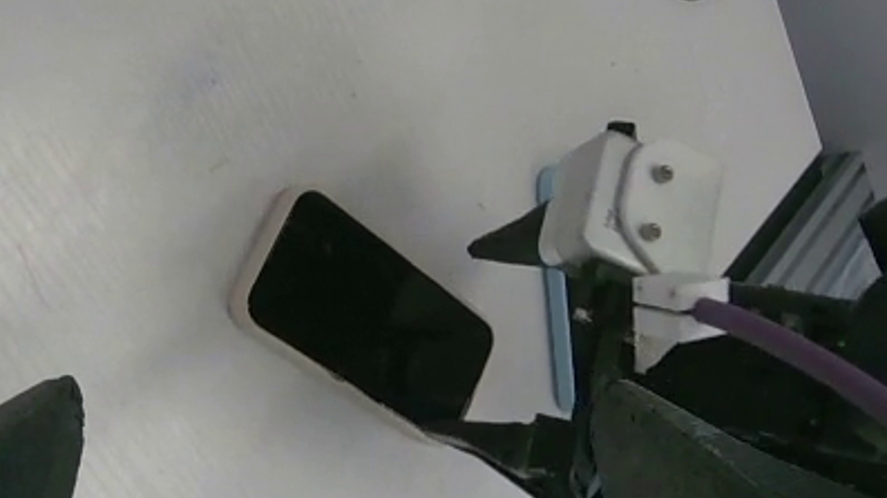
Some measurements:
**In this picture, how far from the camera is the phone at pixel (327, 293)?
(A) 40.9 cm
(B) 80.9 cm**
A

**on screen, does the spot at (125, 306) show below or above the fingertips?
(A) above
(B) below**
A

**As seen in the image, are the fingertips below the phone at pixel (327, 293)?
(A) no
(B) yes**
B

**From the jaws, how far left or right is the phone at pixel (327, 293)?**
Left by 0.7 cm.

